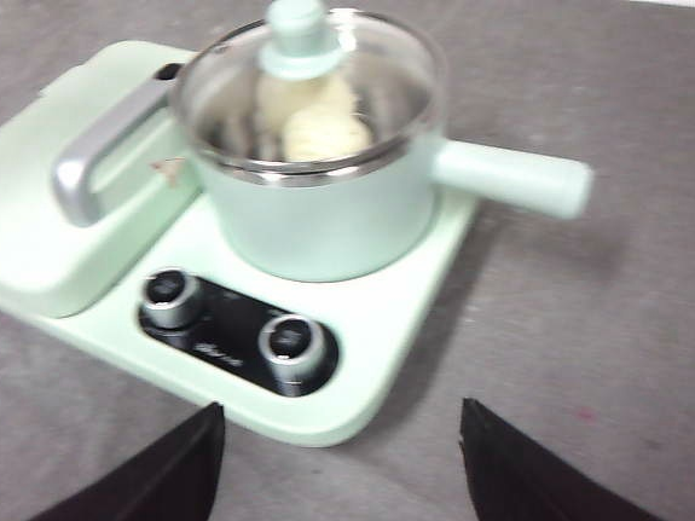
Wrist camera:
The side offset from the fingertips to the lid near (310, 93) works out to 19 mm to the left.
The range from the camera to the lid near (310, 93) is 344 mm.
The vertical component of the lid near (310, 93)'s offset from the gripper axis, in the wrist image, is 62 mm up.
